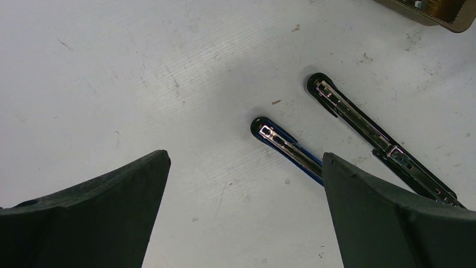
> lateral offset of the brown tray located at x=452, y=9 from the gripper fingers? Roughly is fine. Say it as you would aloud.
Right two hundred fifteen millimetres.
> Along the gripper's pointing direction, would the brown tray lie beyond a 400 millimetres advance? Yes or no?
No.
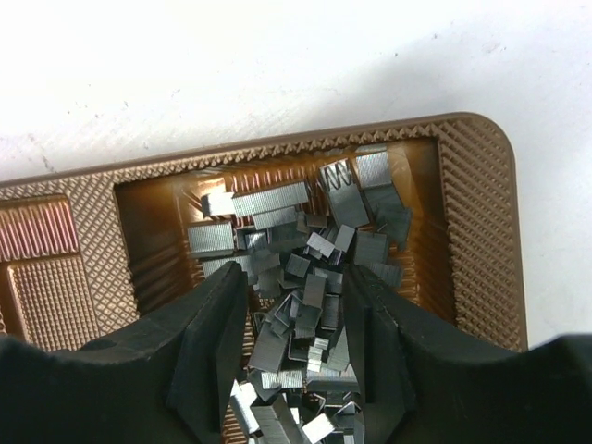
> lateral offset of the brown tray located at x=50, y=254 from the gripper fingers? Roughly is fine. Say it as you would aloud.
Left one hundred five millimetres.
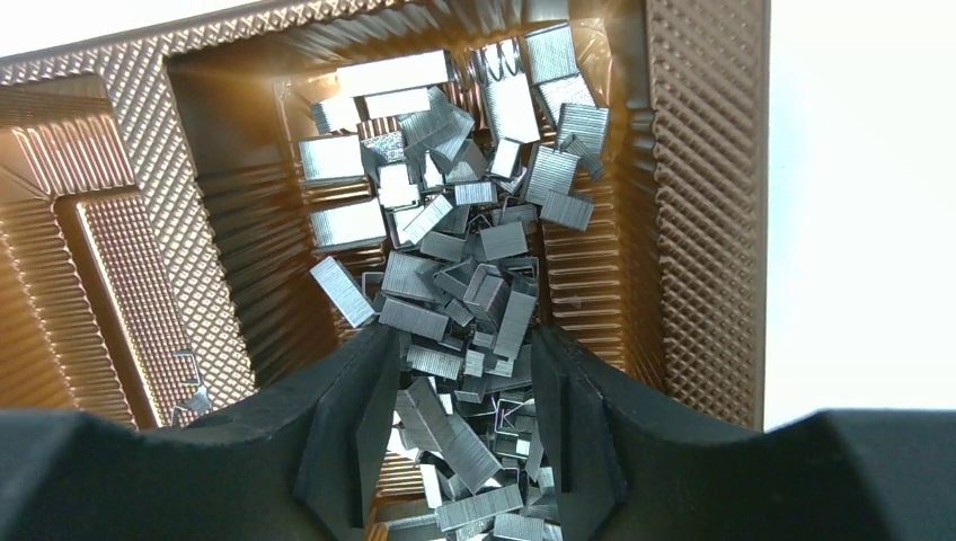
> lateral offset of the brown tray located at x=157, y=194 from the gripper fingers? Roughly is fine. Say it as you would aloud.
Left sixty-eight millimetres.
